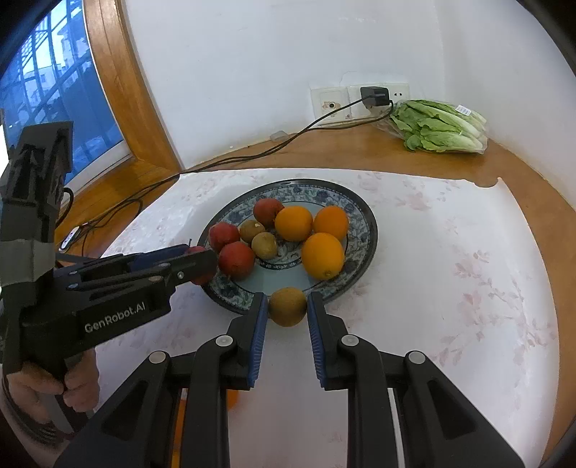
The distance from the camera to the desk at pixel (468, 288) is 5 inches.
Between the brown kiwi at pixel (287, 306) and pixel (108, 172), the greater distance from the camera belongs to pixel (108, 172).
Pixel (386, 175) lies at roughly 11 inches from the camera.
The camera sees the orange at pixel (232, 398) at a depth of 5 inches.
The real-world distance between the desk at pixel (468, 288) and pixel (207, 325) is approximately 9 inches.
